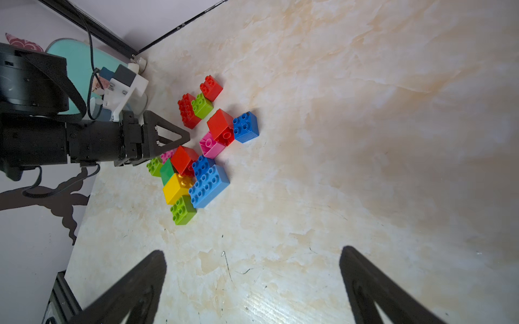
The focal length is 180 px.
**Along the direction of approach, how far does the green brick at (182, 209) lie ahead of the tips? Use centimetres. Leave out the unit.**
15.6

**The green brick at (182, 209) is on the left or the right of the end effector?**
left

**fingertips to the pink brick at (211, 147) under 50 centimeters? Write 1 for yes and 0 for no.**
1

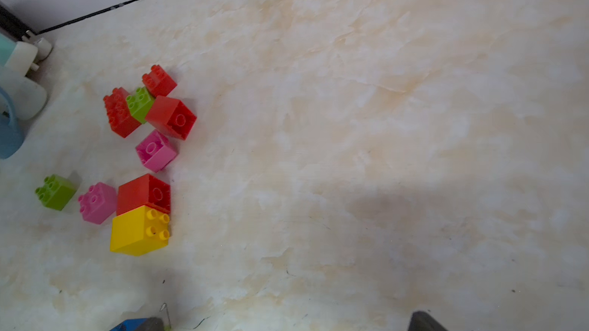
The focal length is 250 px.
**Along the direction of approach, how far does the square yellow plastic brick at (139, 233) lie ahead of the tips? Use centimetres. Leave out the unit.**
12.8

**The square yellow plastic brick at (139, 233) is on the left or the right of the end effector?**
left

**fingertips to the pink studded plastic brick at (99, 201) under 15 centimeters? Write 1 for yes and 0 for no.**
0

